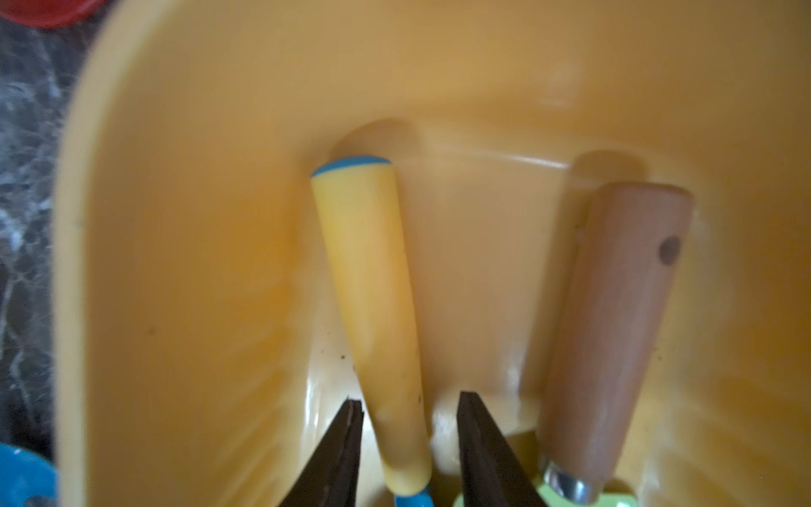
Actual length of the wooden handle at (638, 224), please.
(a) 1.8 inches (b) 6.4 inches (c) 0.9 inches (d) 3.4 inches
d
